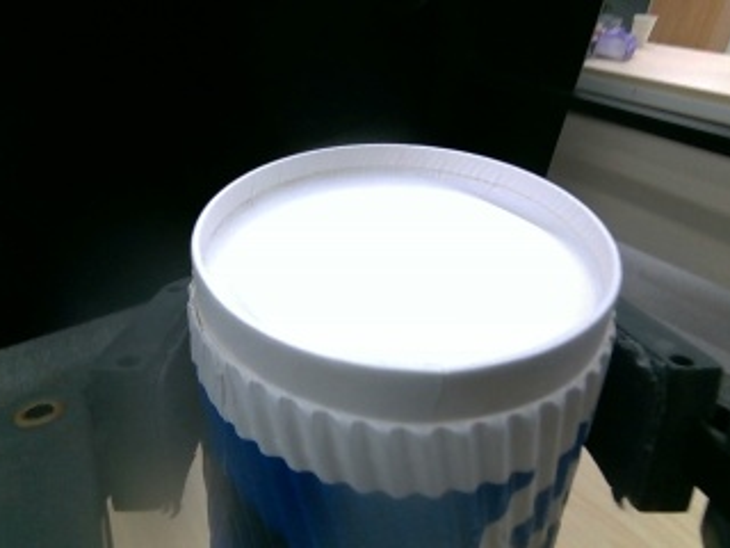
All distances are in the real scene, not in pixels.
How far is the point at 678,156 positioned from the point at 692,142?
40.6 cm

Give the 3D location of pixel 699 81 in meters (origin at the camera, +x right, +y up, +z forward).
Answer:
(0.878, 0.508, 1.348)

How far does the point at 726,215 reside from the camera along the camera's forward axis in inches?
52.29

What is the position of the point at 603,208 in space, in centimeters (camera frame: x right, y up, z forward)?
(74.5, 20.5, 159.6)

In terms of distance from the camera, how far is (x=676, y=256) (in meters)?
1.464

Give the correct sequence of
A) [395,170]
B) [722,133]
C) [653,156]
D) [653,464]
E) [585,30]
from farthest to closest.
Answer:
[653,156] > [585,30] > [722,133] > [395,170] > [653,464]

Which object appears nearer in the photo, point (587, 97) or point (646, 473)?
point (646, 473)

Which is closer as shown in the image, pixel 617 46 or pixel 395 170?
pixel 395 170

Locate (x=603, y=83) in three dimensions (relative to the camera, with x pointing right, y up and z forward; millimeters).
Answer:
(672, 539, 1434)

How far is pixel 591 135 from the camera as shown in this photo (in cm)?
155.2

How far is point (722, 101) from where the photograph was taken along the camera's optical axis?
48.78 inches

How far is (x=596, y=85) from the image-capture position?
1.422m

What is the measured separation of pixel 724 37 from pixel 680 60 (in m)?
2.520

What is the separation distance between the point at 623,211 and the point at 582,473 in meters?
1.280

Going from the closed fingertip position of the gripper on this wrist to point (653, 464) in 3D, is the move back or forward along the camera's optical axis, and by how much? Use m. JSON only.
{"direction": "back", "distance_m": 0.036}

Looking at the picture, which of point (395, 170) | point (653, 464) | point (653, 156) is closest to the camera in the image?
point (653, 464)

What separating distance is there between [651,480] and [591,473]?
0.453 metres

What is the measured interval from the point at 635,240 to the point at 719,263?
22.9cm

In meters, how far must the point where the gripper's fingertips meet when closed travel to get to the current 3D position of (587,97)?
1.304

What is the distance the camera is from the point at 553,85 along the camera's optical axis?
121.5 cm

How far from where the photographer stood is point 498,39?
1.175 m

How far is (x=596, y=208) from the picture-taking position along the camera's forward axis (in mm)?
1615

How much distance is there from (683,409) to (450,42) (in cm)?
118.6

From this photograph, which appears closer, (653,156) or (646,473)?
(646,473)

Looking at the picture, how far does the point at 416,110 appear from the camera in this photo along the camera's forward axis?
1165mm

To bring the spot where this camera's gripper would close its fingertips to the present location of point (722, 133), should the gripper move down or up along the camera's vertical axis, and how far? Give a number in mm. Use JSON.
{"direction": "up", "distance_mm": 280}

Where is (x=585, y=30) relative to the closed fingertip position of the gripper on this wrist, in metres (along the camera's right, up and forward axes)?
(0.493, 0.556, 1.030)
